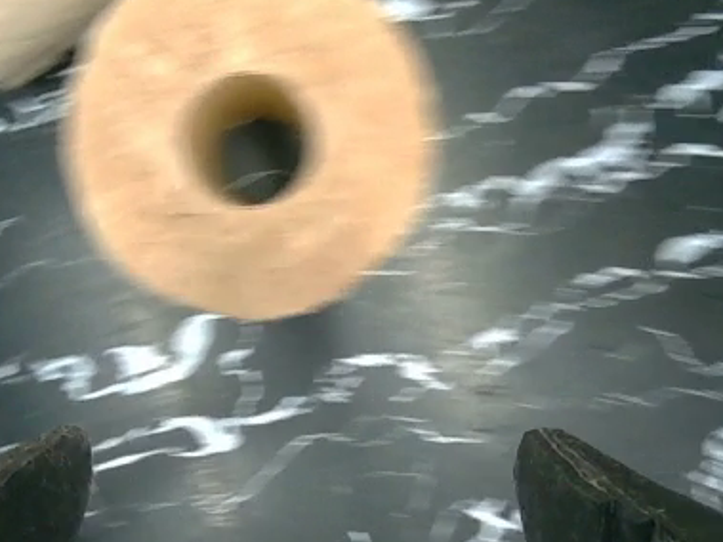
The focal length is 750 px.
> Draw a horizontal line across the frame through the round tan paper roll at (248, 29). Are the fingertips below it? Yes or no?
Yes
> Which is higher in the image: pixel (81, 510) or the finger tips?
The finger tips
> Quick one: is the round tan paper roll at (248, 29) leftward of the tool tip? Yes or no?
Yes
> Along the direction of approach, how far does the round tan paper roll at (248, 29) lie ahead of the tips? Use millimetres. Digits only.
134
